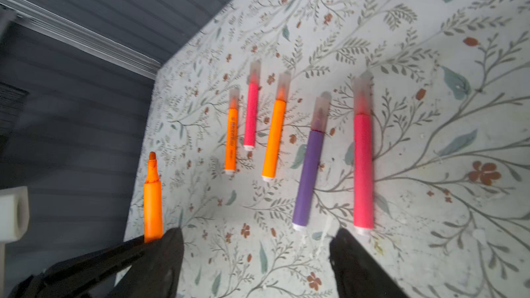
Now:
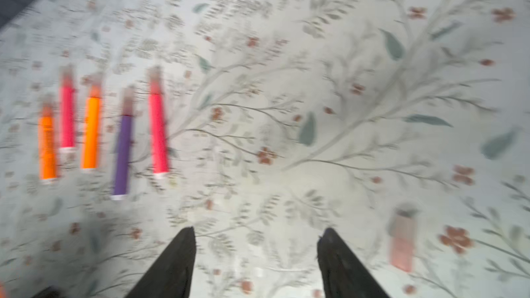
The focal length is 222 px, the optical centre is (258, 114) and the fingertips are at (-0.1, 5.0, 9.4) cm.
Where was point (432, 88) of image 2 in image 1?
out of view
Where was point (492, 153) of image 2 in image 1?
out of view
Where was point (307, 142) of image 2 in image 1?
out of view
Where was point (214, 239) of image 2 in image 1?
out of view
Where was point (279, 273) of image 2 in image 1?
out of view
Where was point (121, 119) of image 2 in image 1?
[308, 133]
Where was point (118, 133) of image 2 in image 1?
[302, 147]
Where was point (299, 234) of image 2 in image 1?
out of view
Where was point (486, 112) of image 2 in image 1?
out of view
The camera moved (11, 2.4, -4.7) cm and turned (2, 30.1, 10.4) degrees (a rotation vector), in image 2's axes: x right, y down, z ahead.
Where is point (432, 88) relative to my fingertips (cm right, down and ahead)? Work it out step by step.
In image 1: out of view, so can't triangulate
Depth by eye ~ 19.4 cm
Right of the camera ~ 15.3 cm
Down from the camera ~ -2.1 cm
Offset = (right, down, depth) - fingertips = (15.3, -2.1, 19.4) - (-0.1, 5.0, 9.4) = (15.4, -7.1, 10.0) cm
Is that point where the fingertips would close? no
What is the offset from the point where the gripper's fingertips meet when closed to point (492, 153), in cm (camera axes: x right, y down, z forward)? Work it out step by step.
In image 1: out of view, so can't triangulate
Depth by eye ~ 17.2 cm
Right of the camera ~ 18.3 cm
Down from the camera ~ 2.8 cm
Offset = (right, down, depth) - fingertips = (18.3, 2.8, 17.2) - (-0.1, 5.0, 9.4) = (18.4, -2.2, 7.8) cm
Is that point where the fingertips would close? no
